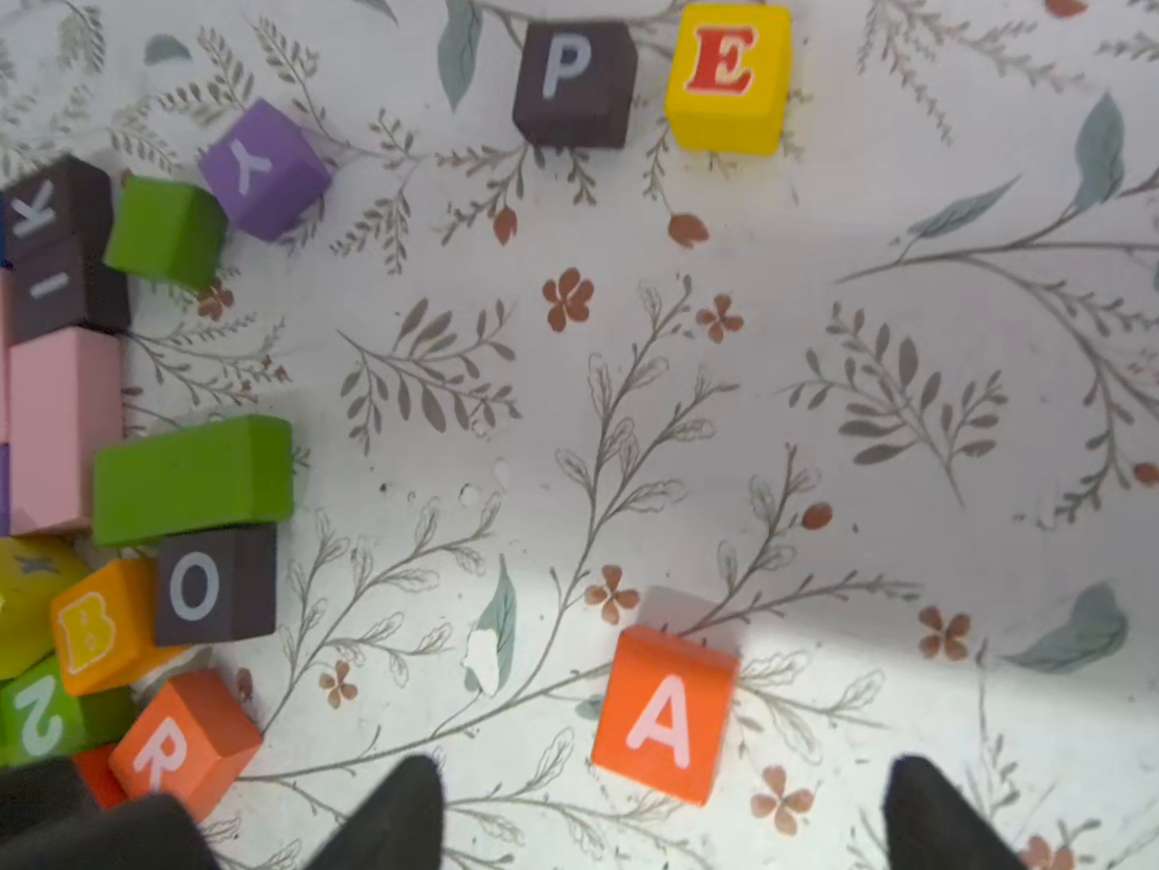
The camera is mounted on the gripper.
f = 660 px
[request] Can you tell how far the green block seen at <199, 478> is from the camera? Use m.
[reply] 0.198 metres
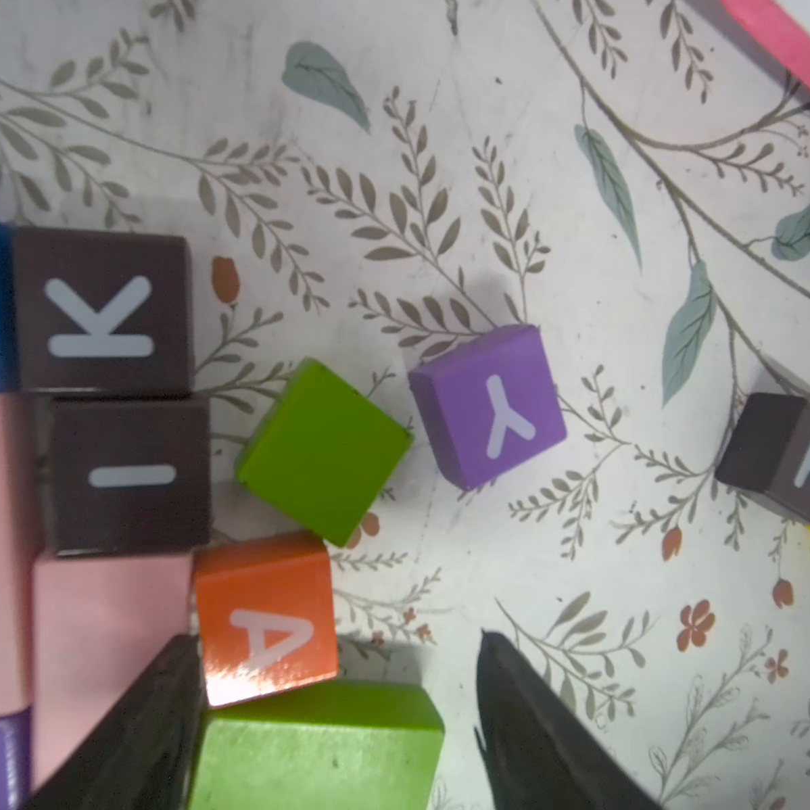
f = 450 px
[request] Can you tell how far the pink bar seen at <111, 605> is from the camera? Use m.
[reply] 0.094 metres
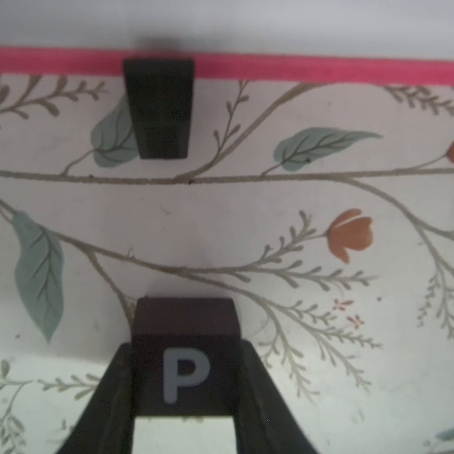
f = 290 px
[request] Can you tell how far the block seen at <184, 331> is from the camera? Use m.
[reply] 0.082 metres
